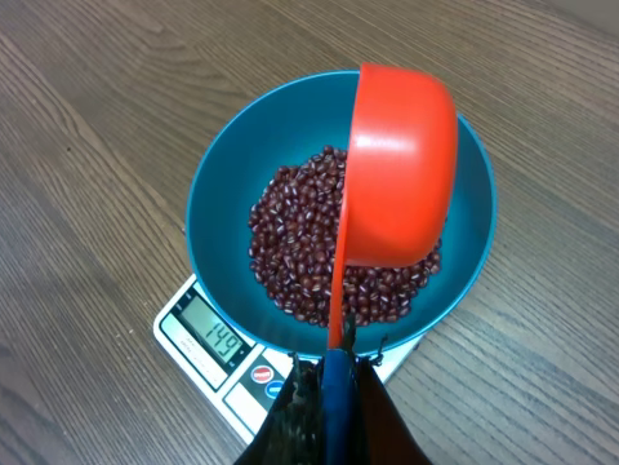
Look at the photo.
How far must I push the gripper forward so the fingertips line up with the white scale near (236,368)?
1. 0.890m
2. 0.147m
3. 0.488m
4. 0.267m
-> 2.
how much to move the arm left or right and up or down so it lines up with the light blue bowl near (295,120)
1. right: 0.034m / up: 0.023m
2. left: 0.034m / down: 0.023m
3. right: 0.034m / down: 0.023m
4. left: 0.034m / up: 0.023m
-> 4.
what's the forward distance to the light blue bowl from the fingertips along the gripper's pointing direction
1. 0.348m
2. 0.581m
3. 0.208m
-> 3.
Checking alignment with the white scale: does the arm go left or right?
1. right
2. left
-> 2.
